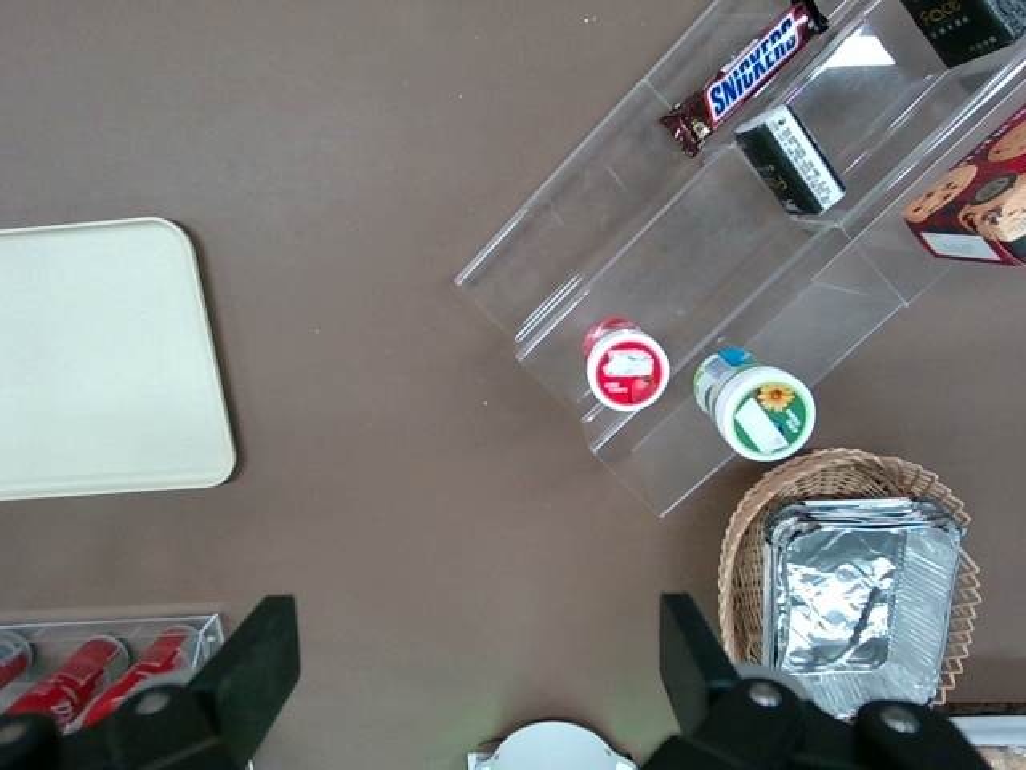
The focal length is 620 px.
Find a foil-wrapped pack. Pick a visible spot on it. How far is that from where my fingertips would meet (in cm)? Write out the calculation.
Where the fingertips would meet: pixel (481, 598), depth ~ 15.5 cm
Foil-wrapped pack: pixel (860, 570), depth ~ 57.7 cm
Ahead = object depth - fingertip depth = 57.7 - 15.5 = 42.2 cm
Right of the fingertips ~ 32.9 cm
Down from the fingertips ~ 12.0 cm
Straight-line distance = sqrt(ahead**2 + right**2 + down**2) = sqrt(42.2**2 + 32.9**2 + 12.0**2) = 54.8 cm
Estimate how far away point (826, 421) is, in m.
0.599
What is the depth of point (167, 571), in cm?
66.1
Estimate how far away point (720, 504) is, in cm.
62.4
